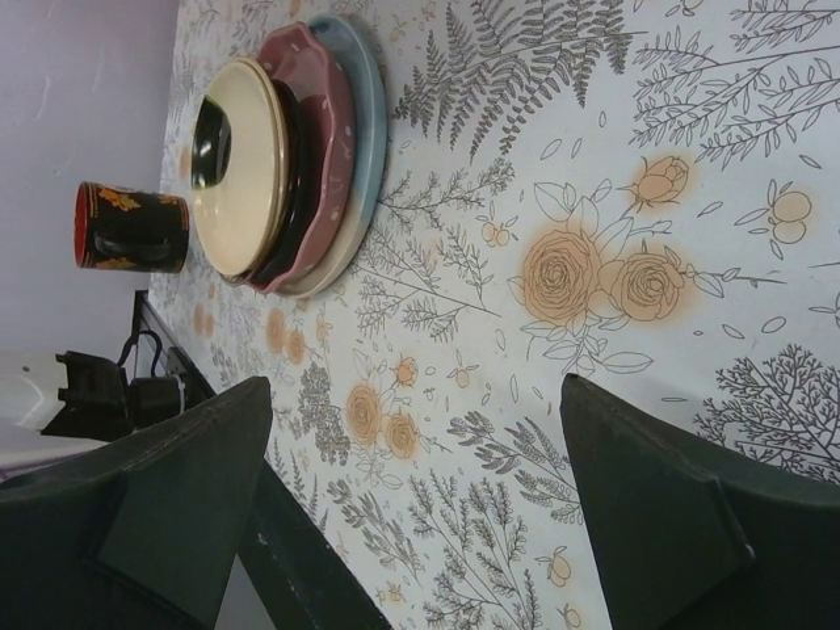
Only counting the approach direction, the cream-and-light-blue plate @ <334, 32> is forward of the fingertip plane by 297 mm.
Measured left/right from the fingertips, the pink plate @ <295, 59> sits 91 mm left.
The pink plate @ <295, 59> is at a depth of 375 mm.
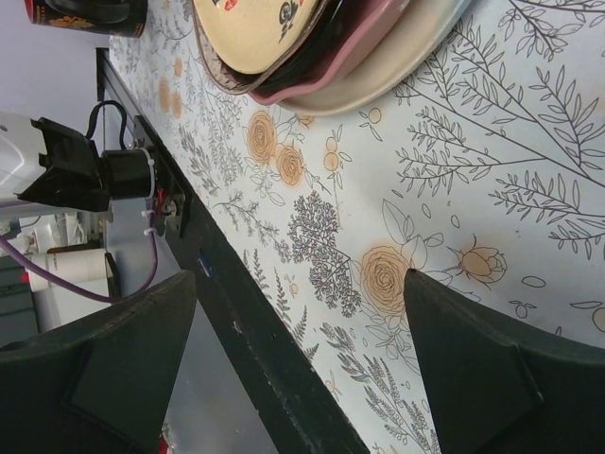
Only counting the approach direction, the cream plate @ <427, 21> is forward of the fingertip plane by 82 mm.
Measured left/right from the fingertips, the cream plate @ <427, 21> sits 52 mm right.
